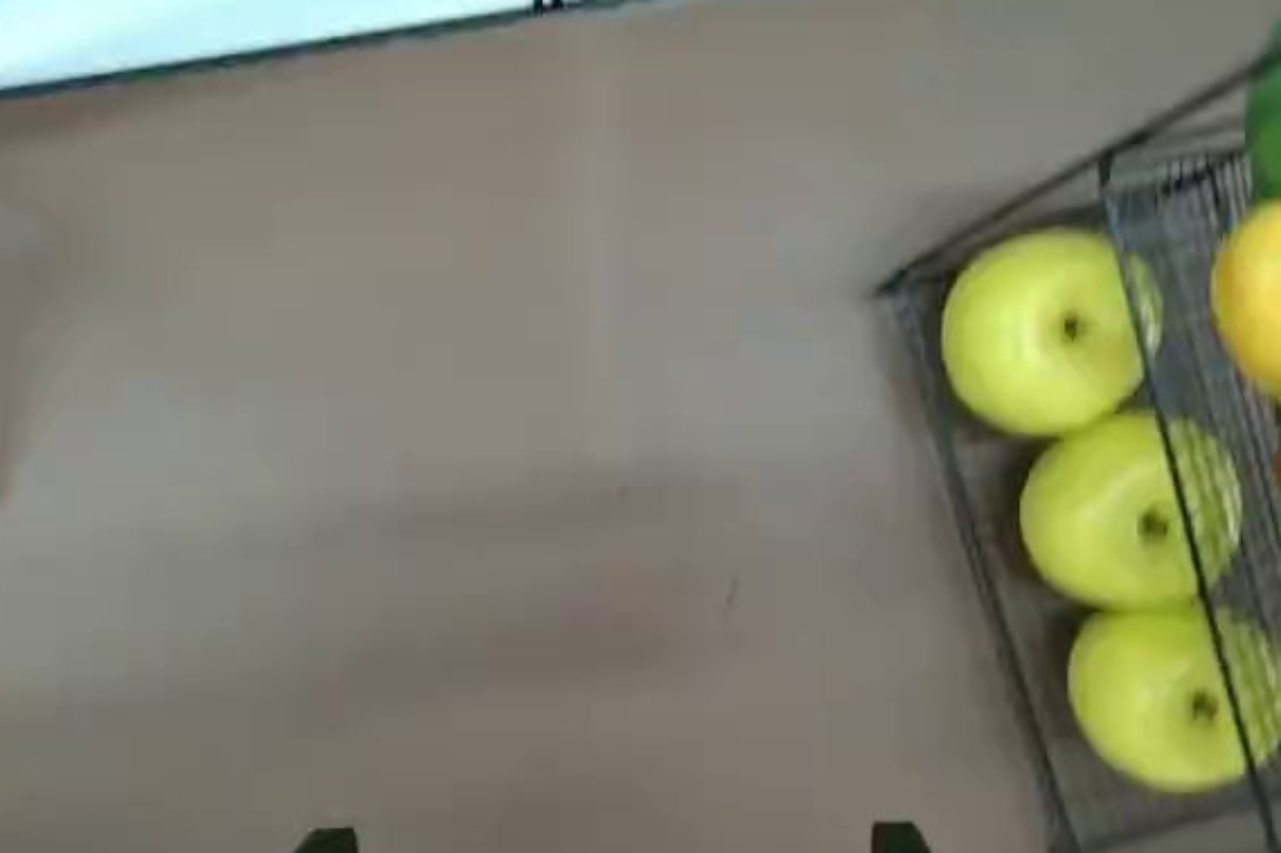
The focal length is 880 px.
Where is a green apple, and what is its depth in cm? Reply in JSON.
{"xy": [1041, 347], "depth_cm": 44.4}
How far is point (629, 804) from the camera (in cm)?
59.7
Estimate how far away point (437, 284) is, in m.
0.565
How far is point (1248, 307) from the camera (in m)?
0.337
